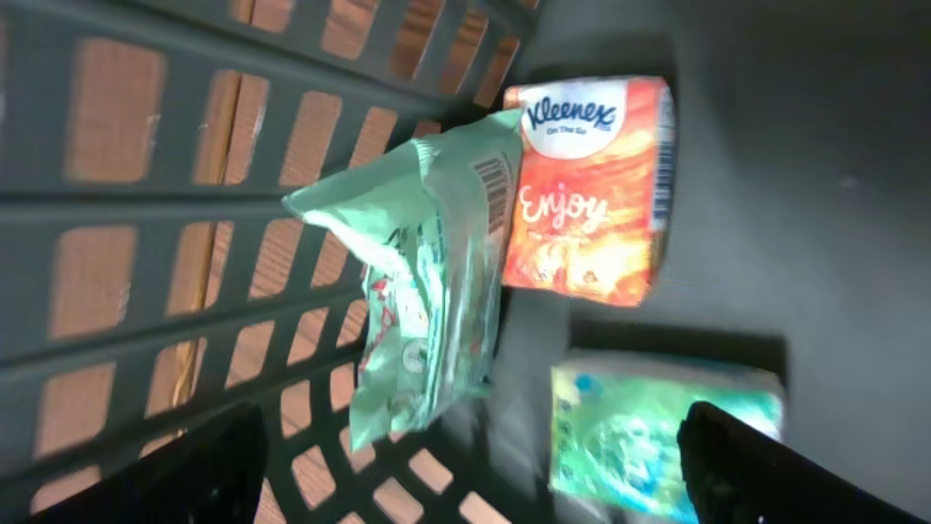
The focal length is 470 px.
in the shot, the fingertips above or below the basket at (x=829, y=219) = below
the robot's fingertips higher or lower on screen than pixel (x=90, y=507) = higher
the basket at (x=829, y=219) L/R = right
